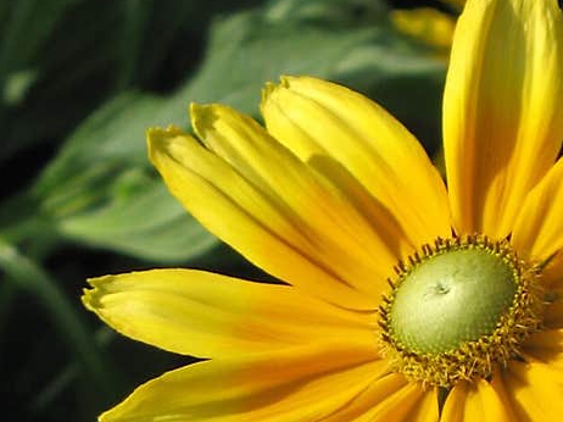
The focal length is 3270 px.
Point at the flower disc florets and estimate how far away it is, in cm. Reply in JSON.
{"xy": [458, 310], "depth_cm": 41.5}
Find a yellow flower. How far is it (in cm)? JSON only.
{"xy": [468, 320], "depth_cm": 41.5}
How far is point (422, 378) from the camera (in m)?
0.420
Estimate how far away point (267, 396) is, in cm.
41.9
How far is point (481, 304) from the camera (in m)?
0.415
